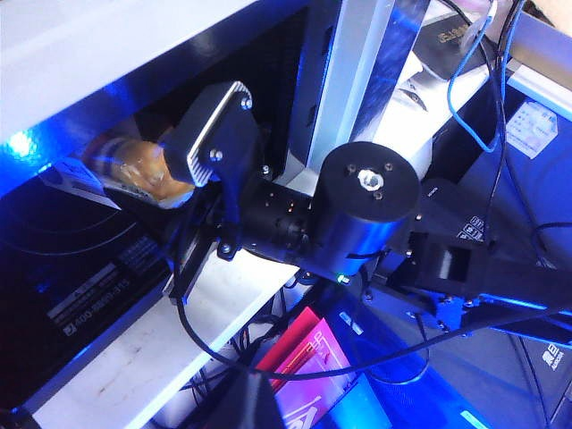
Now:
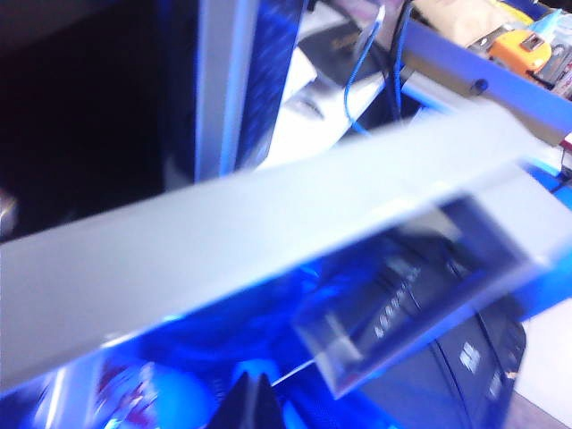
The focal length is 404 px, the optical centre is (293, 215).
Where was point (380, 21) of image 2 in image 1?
[493, 14]
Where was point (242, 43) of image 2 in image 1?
[371, 47]
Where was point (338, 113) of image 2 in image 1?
[440, 105]
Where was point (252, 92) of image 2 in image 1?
[371, 89]
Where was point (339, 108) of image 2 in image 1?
[441, 100]
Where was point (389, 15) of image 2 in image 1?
[500, 6]
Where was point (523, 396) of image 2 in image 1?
out of view
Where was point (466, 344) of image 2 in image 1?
[551, 347]
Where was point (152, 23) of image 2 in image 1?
[302, 33]
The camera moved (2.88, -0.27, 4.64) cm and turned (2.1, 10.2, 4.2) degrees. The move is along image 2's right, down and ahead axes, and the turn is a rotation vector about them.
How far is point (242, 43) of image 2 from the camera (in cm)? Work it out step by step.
Match in image 1: (371, 47)
Lens distortion: small
With the camera's turn undone = (371, 47) rotated by (-2.1, -10.2, -4.2) degrees = (286, 64)
Disparity in x = 286 - 242 = 44 px
Pixels from centre = 286 - 293 = -7 px
Depth = (focal length × move right - pixels from centre × move ahead) / disparity = (404 × 2.88 - (-7) × 4.64) / 44 = (1163.52 - (-32.48)) / 44 = 1196 / 44 = 27.2 cm
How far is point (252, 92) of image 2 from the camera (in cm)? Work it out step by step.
Match in image 1: (371, 89)
Lens distortion: small
With the camera's turn undone = (371, 89) rotated by (-2.1, -10.2, -4.2) degrees = (289, 104)
Disparity in x = 289 - 252 = 37 px
Pixels from centre = 289 - 293 = -4 px
Depth = (focal length × move right - pixels from centre × move ahead) / disparity = (404 × 2.88 - (-4) × 4.64) / 37 = (1163.52 - (-18.56)) / 37 = 1182.08 / 37 = 31.9 cm
